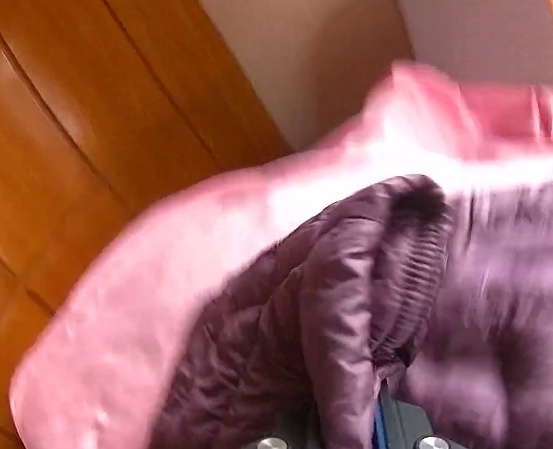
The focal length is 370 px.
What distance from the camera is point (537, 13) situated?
1.824ft

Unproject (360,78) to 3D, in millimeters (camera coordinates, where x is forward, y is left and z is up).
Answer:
(1208, -274, 530)

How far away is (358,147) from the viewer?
0.612 metres

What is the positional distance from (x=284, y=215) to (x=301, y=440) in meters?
0.407

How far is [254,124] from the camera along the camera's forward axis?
1.505 m

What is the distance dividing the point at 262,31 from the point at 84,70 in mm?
676

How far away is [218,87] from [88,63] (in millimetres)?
535

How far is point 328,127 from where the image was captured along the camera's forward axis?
1447 millimetres

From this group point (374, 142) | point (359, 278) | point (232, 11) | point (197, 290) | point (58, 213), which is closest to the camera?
point (359, 278)

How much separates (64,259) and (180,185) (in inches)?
18.87

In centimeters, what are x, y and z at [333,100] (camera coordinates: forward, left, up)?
(133.5, -20.0, 48.0)

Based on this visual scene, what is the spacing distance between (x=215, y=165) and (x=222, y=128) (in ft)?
0.502

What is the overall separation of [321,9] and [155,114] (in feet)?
2.181

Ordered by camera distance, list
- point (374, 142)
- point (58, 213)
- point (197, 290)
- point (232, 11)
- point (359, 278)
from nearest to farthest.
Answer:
point (359, 278) → point (197, 290) → point (374, 142) → point (58, 213) → point (232, 11)

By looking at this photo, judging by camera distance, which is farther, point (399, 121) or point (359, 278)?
point (399, 121)

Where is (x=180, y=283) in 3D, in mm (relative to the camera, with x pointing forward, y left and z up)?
(530, 145, -82)

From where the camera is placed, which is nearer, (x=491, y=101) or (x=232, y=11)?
(x=491, y=101)

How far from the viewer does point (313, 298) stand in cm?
9.5

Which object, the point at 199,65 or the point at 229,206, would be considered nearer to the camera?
the point at 229,206

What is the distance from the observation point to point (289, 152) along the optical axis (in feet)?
5.375

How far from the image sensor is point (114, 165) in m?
1.102

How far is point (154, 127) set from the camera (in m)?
1.197

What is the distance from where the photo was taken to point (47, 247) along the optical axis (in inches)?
37.21
